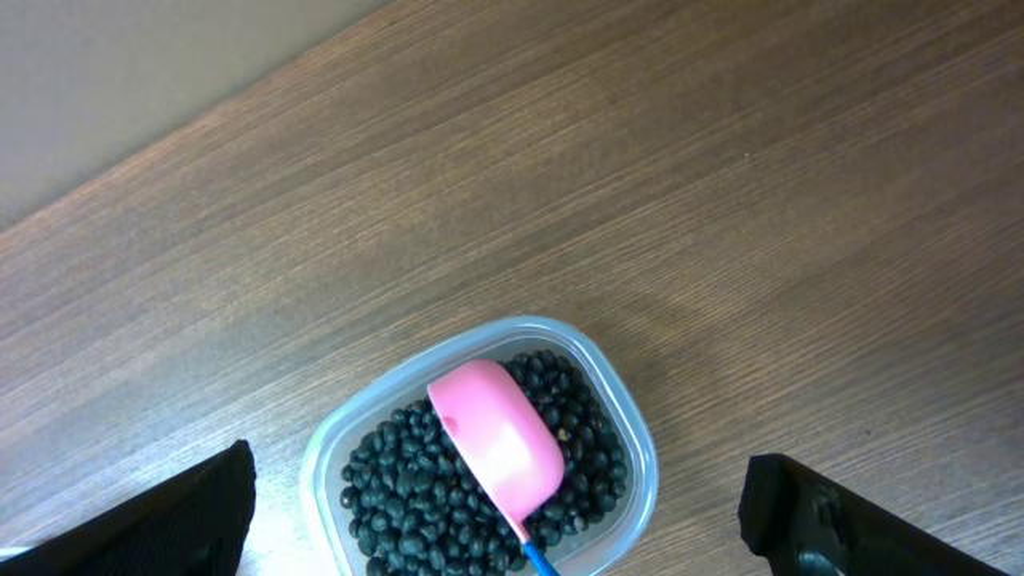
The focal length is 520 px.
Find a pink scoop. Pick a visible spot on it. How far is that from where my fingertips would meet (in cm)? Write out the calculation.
Where the fingertips would meet: pixel (505, 477), depth ~ 9.5 cm
Pink scoop: pixel (506, 445), depth ~ 21.5 cm
Forward = object depth - fingertip depth = 21.5 - 9.5 = 12.0 cm
Right of the fingertips ~ 0.0 cm
Down from the fingertips ~ 3.1 cm
Total distance = sqrt(forward**2 + right**2 + down**2) = sqrt(12.0**2 + 0.0**2 + 3.1**2) = 12.4 cm
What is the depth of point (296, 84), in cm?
40.3
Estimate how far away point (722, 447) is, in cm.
28.1
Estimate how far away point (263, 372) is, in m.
0.34
